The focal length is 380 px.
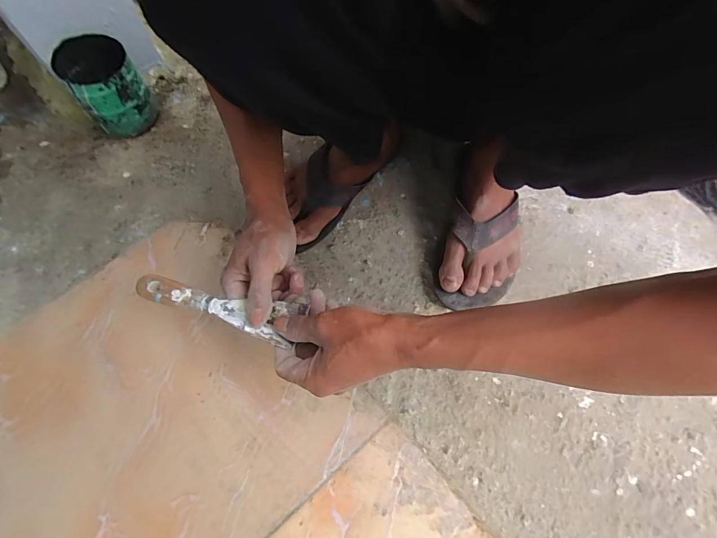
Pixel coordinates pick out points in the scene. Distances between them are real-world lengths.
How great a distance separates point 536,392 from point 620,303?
0.278 m

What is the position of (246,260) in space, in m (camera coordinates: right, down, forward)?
(-0.109, -0.008, 0.366)

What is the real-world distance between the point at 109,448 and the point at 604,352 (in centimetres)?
50.6

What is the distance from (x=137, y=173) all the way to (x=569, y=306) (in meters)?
0.620

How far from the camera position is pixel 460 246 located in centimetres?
48.5

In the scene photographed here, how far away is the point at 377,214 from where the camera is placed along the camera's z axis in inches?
21.88

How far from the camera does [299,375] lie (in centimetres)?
31.4

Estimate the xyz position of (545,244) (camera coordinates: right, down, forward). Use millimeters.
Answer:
(268, -35, 541)

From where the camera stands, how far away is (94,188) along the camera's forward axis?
0.579m

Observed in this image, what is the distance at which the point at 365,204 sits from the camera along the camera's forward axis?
0.563 m

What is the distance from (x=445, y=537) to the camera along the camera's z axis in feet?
1.307

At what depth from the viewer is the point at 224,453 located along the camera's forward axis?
429 millimetres

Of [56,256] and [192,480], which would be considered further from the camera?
[56,256]

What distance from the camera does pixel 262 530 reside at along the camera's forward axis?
402mm

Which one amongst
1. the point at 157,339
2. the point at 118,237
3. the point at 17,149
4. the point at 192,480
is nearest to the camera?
the point at 192,480

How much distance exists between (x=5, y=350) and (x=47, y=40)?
419mm

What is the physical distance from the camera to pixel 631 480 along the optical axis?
42.0 centimetres

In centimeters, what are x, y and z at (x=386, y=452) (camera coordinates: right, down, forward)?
(3.2, 20.9, 43.2)

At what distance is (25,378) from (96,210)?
0.244 meters

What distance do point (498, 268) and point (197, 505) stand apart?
44.4 cm

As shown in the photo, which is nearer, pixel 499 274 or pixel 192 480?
pixel 192 480

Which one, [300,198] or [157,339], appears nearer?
[157,339]

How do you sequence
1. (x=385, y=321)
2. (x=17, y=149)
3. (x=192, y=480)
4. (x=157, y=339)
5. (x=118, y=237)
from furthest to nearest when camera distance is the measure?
(x=17, y=149), (x=118, y=237), (x=157, y=339), (x=192, y=480), (x=385, y=321)
